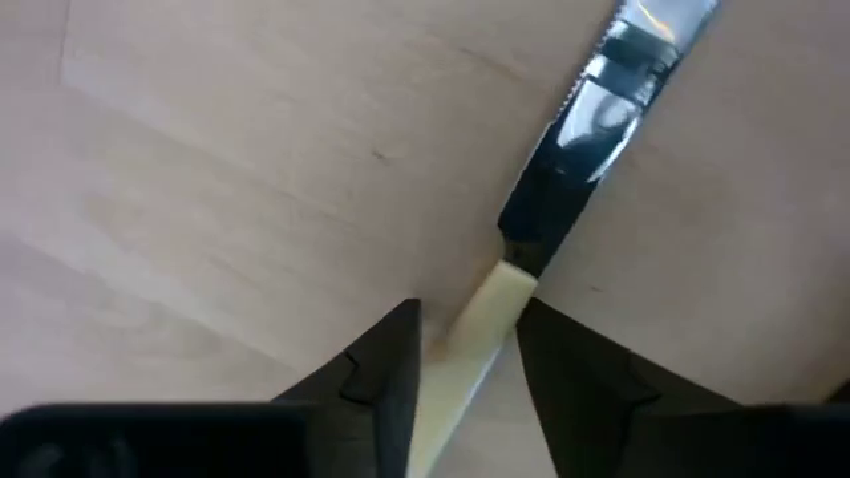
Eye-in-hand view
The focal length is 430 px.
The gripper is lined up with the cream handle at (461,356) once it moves 0.3 centimetres left and 0.3 centimetres down.
